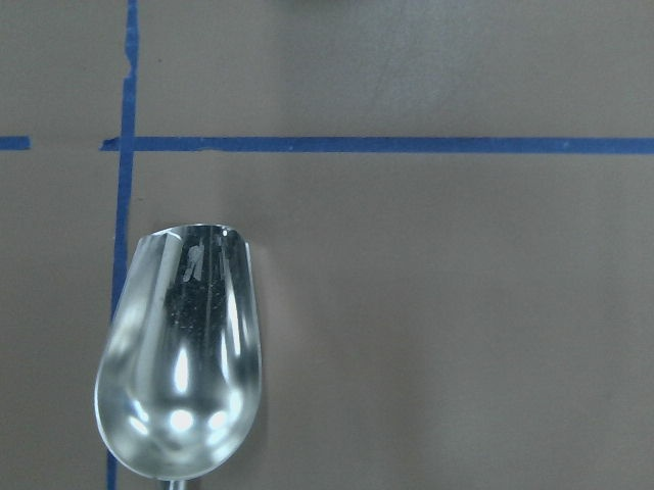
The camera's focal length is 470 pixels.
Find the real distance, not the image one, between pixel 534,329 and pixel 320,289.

134 millimeters

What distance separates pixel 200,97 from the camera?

315 millimeters

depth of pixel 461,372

292 millimeters

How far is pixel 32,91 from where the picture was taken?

329 millimeters

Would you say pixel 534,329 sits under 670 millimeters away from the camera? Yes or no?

yes

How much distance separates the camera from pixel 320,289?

303 millimeters

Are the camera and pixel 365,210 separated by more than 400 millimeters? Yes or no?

no

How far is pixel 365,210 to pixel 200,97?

134 millimeters

